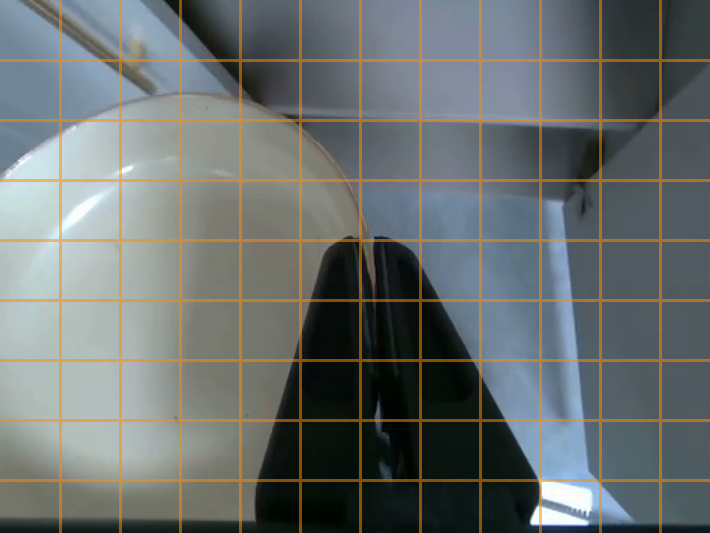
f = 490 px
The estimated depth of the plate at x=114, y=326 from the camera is 0.16 metres.
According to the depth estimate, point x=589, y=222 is 0.55 metres from the camera.
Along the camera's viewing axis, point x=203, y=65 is 0.40 metres out.
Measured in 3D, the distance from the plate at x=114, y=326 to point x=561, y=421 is 0.83 metres.
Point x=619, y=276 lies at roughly 0.46 metres from the camera.
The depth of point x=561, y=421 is 0.83 metres.
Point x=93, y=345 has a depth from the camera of 0.16 metres.
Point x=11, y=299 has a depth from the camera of 0.16 metres.
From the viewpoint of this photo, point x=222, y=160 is 0.16 metres away.
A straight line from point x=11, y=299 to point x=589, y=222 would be 0.54 metres long.
